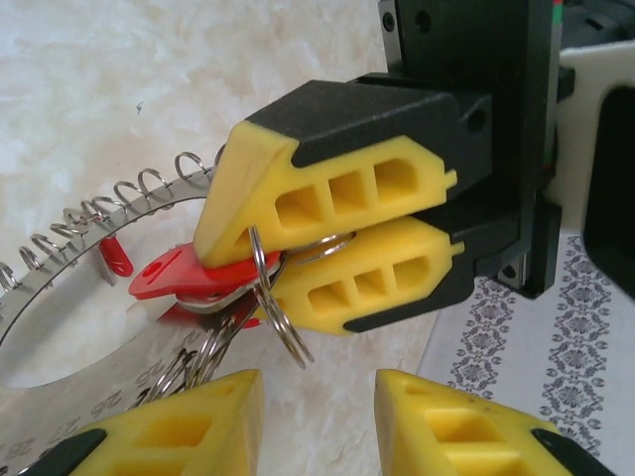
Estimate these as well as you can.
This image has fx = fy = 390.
Depth to the red-headed key seen at 171,279, please.
A. 9.8 centimetres
B. 14.5 centimetres
A.
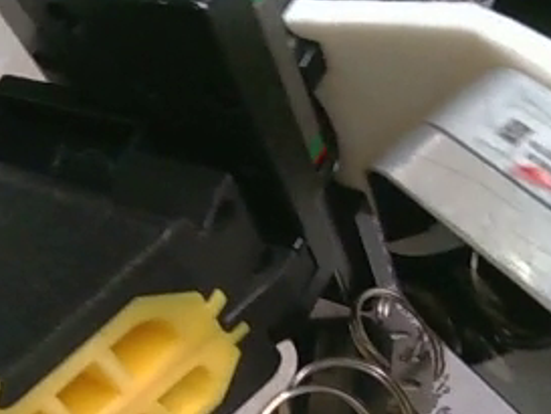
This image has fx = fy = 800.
Depth to the point at 152,180, please.
A. 8.8 centimetres
B. 12.4 centimetres
B.
